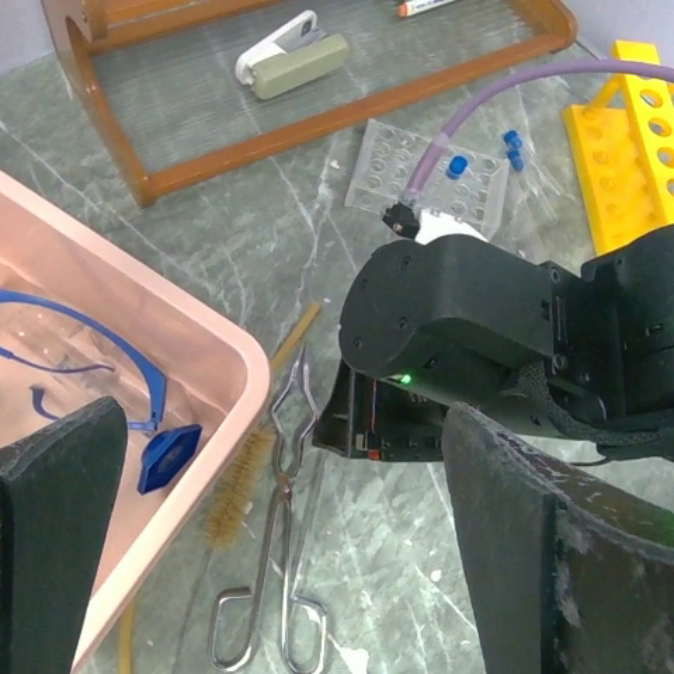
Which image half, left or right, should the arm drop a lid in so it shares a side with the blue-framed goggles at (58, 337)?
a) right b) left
b) left
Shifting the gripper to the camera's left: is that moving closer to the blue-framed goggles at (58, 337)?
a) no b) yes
b) yes
